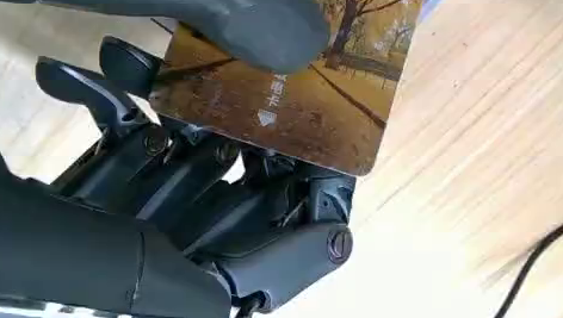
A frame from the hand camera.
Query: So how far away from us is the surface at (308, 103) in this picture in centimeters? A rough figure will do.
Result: The surface at (308, 103) appears at a camera distance of 12 cm.
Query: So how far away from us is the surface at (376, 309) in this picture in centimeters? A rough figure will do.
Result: The surface at (376, 309) appears at a camera distance of 30 cm.
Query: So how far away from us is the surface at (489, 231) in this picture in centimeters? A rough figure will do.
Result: The surface at (489, 231) appears at a camera distance of 28 cm.
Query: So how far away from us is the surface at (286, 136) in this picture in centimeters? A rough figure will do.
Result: The surface at (286, 136) appears at a camera distance of 12 cm.
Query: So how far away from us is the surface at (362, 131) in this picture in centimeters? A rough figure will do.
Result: The surface at (362, 131) appears at a camera distance of 12 cm.
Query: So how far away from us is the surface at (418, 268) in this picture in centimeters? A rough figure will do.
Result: The surface at (418, 268) appears at a camera distance of 29 cm.
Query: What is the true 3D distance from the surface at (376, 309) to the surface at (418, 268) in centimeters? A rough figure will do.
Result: As the crow flies, the surface at (376, 309) to the surface at (418, 268) is 3 cm.
